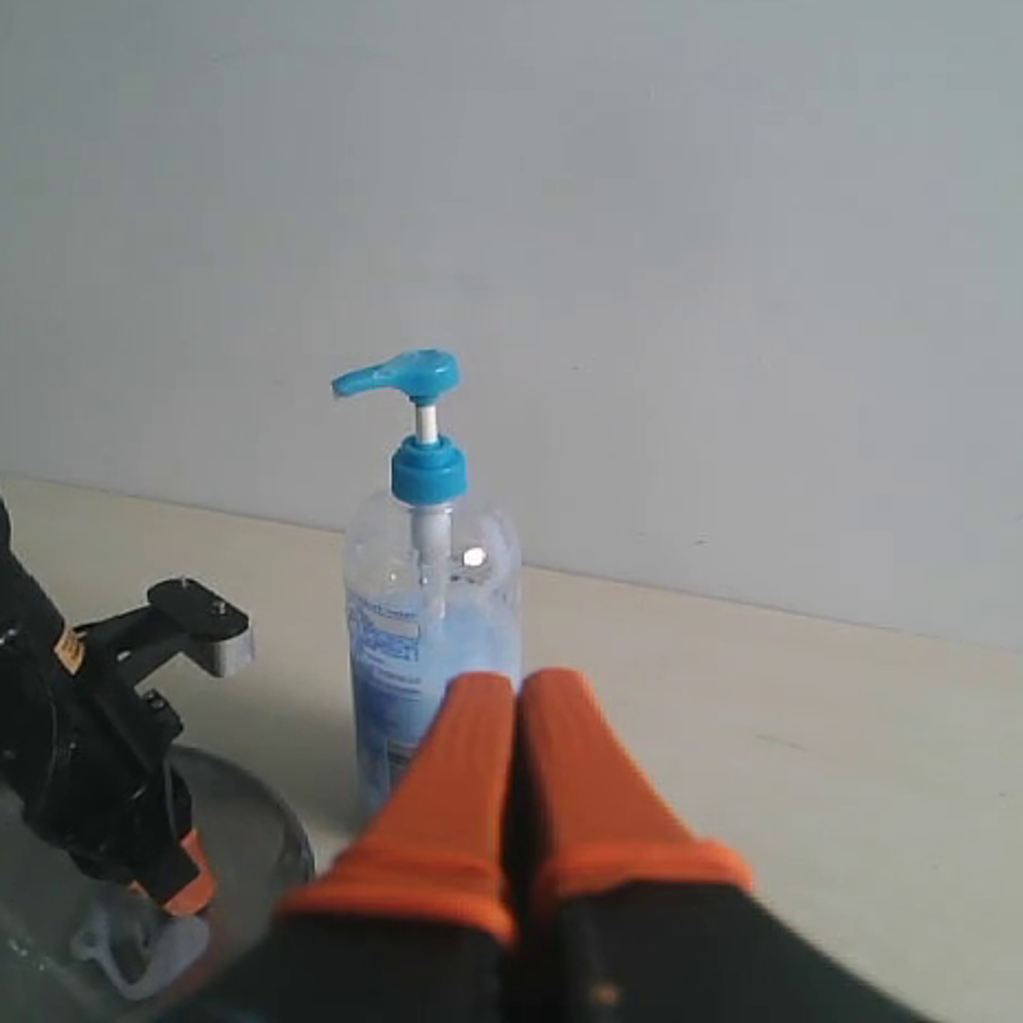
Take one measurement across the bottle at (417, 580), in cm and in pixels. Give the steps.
Actual size ≈ 8.5 cm
Endpoints: (346, 585), (520, 575)
Size in pixels = √((520 − 346)² + (585 − 575)²) = 174 px
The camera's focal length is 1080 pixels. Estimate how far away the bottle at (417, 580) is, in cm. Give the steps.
Distance from the camera = focal length × actual size ÷ size in pixels = 1080 × 8.5 ÷ 174 = 52.8 cm
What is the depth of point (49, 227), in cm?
84.9
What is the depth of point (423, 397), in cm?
48.9
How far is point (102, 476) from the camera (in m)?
0.950
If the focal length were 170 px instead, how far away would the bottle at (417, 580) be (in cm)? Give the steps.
Distance from the camera = focal length × actual size ÷ size in pixels = 170 × 8.5 ÷ 174 = 8.3 cm
